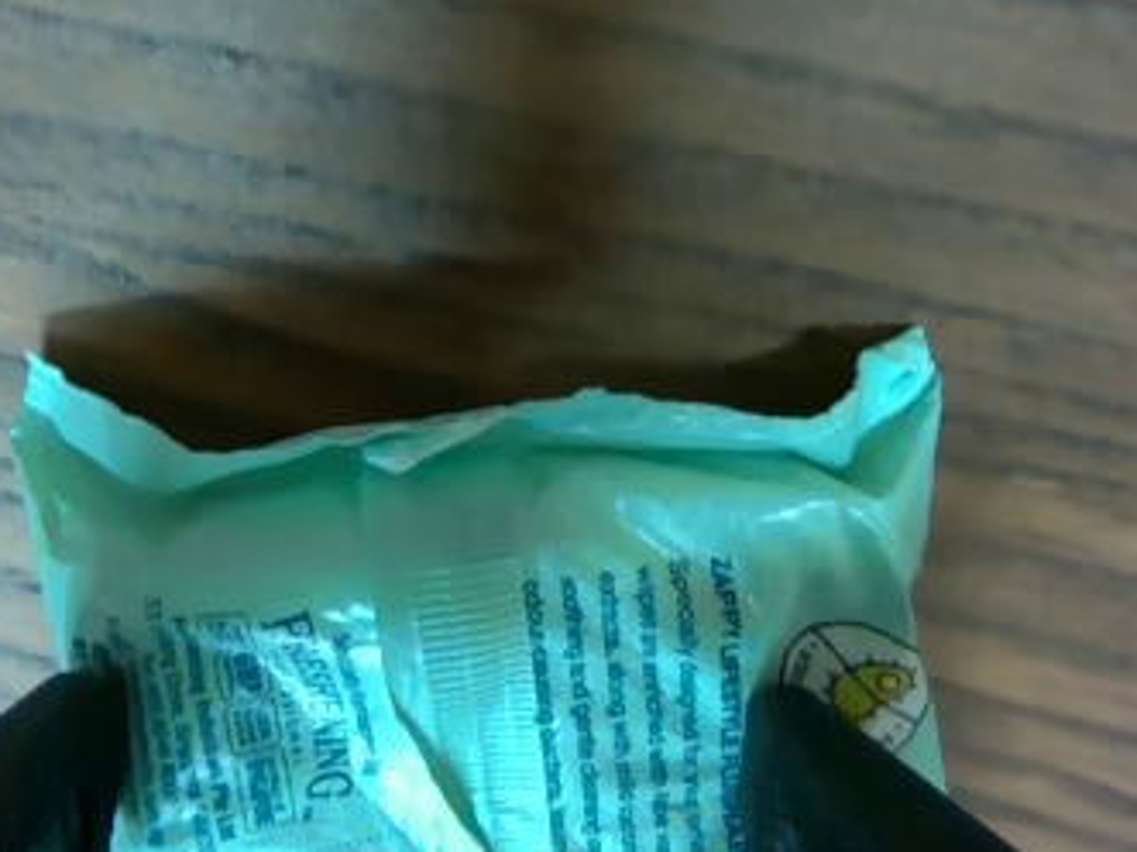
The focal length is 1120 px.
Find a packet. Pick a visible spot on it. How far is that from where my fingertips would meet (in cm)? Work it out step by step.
Where the fingertips would meet: at (438, 737), depth ≈ 9.5 cm
Packet: at (444, 620), depth ≈ 8.7 cm
Ahead = object depth - fingertip depth = 8.7 - 9.5 = -0.8 cm
Right of the fingertips ≈ 0.1 cm
Down from the fingertips ≈ -1.2 cm
Straight-line distance = sqrt(ahead^2 + right^2 + down^2) = sqrt((-0.8)^2 + 0.1^2 + (-1.2)^2) = 1.4 cm
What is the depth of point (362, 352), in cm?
9.9
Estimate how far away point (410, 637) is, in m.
0.088
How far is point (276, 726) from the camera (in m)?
0.090
